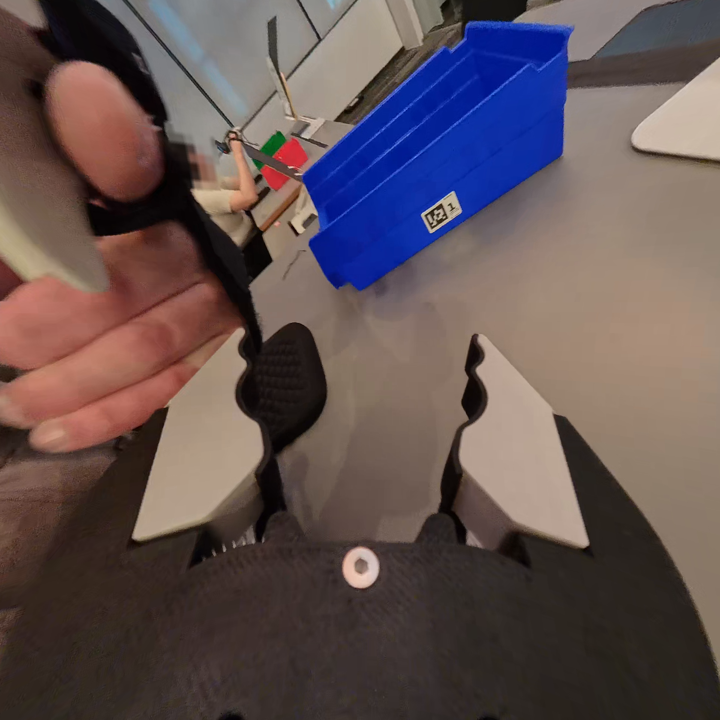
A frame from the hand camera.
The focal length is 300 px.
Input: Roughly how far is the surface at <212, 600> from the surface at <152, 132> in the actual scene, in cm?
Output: around 11.5 centimetres
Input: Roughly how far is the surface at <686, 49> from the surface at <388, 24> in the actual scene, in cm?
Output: around 546.8 centimetres
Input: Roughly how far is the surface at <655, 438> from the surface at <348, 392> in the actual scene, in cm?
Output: around 24.4 centimetres
